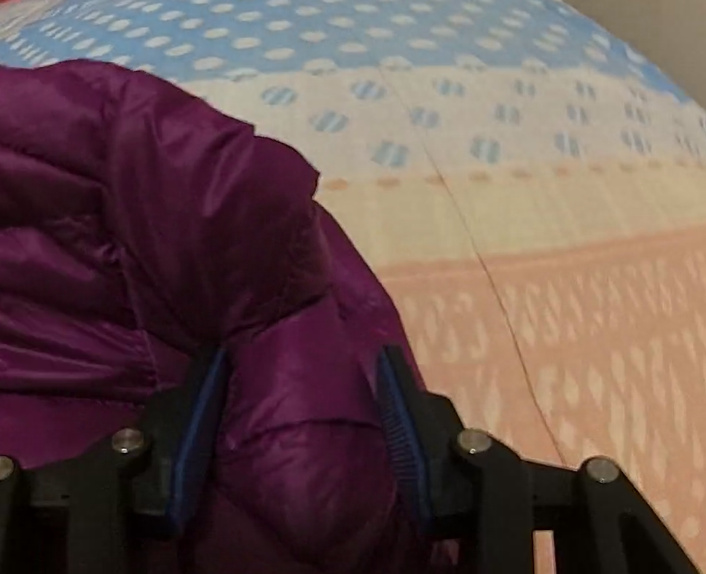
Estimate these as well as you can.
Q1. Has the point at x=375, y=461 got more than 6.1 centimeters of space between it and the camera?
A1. Yes.

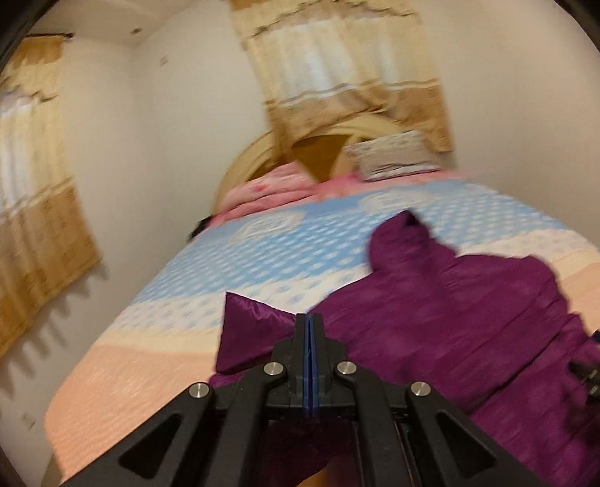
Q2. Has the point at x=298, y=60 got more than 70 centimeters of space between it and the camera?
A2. Yes.

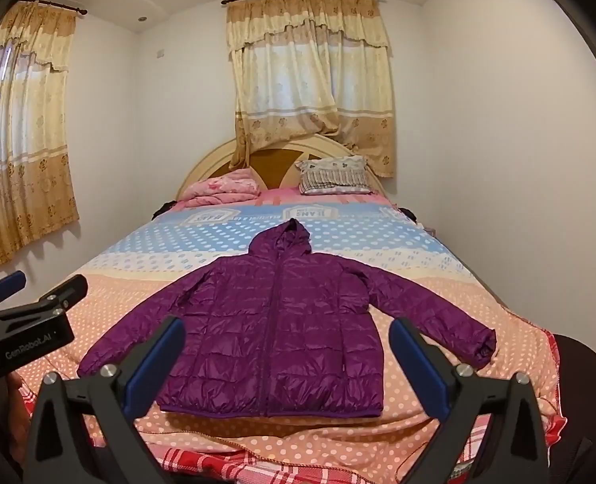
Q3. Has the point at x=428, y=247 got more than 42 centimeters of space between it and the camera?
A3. Yes.

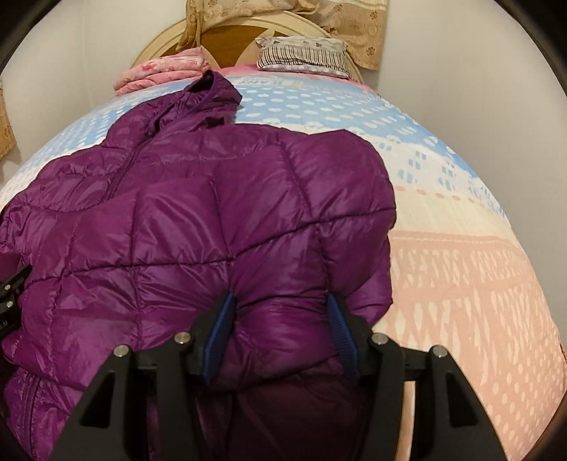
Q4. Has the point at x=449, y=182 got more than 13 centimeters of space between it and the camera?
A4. Yes.

